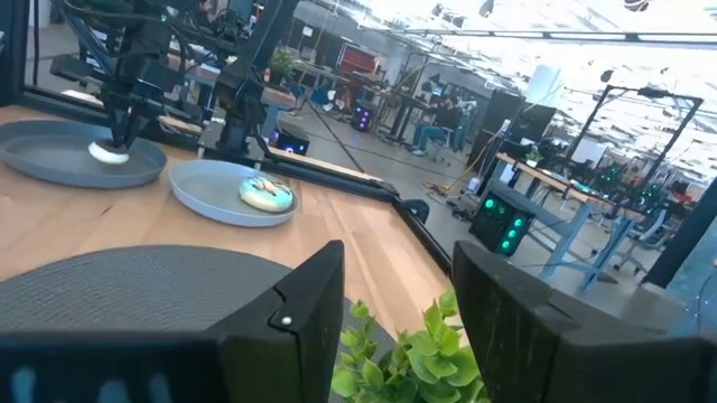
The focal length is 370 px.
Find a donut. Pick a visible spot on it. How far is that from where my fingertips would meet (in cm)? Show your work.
Where the fingertips would meet: at (392, 263), depth ~ 10.9 cm
Donut: at (267, 195), depth ~ 54.6 cm
Ahead = object depth - fingertip depth = 54.6 - 10.9 = 43.7 cm
Right of the fingertips ~ -14.5 cm
Down from the fingertips ~ -2.7 cm
Straight-line distance = sqrt(ahead**2 + right**2 + down**2) = sqrt(43.7**2 + (-14.5)**2 + (-2.7)**2) = 46.1 cm
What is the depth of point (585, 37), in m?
3.987
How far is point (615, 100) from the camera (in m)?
3.726
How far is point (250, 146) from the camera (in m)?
0.742
